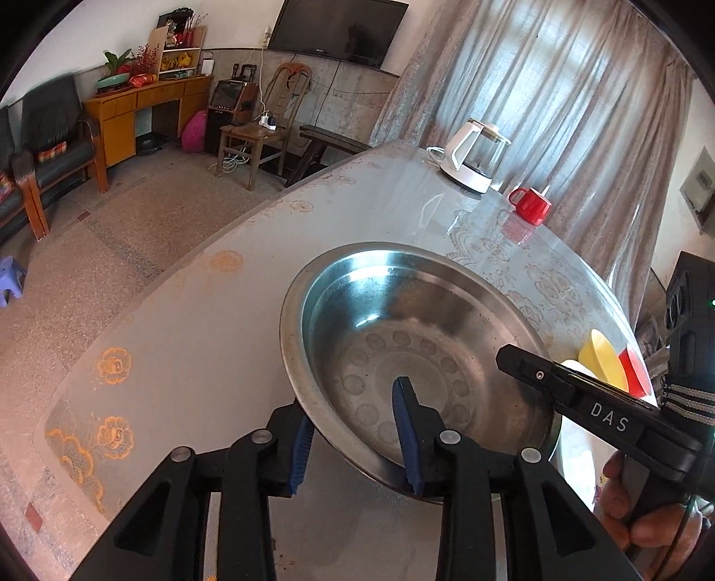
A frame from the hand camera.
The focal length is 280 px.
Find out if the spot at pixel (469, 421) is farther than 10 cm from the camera Yes.
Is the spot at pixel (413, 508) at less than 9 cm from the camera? No.
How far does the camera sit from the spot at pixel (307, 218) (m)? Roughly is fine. Around 0.27 m.
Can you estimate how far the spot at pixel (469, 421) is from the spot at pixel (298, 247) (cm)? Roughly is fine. Around 20 cm.
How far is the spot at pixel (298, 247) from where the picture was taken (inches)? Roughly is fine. Around 9 in.
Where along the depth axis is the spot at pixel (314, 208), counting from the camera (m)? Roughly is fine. Around 0.29 m.
